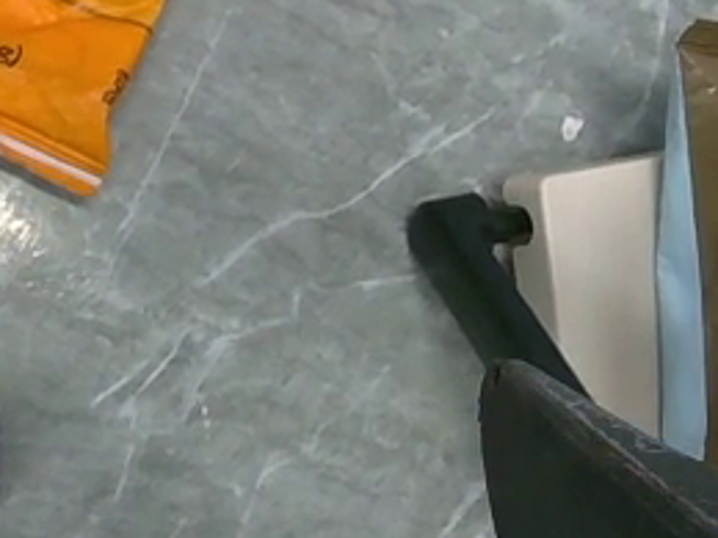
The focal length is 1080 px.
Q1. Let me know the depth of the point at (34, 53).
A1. 13.0 inches

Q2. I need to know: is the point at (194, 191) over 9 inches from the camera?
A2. yes

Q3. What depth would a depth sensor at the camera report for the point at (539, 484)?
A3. 4.9 inches

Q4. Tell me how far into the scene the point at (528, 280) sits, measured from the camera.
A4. 15.8 inches

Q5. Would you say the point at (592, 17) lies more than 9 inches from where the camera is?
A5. yes

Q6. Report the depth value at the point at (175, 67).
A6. 14.6 inches

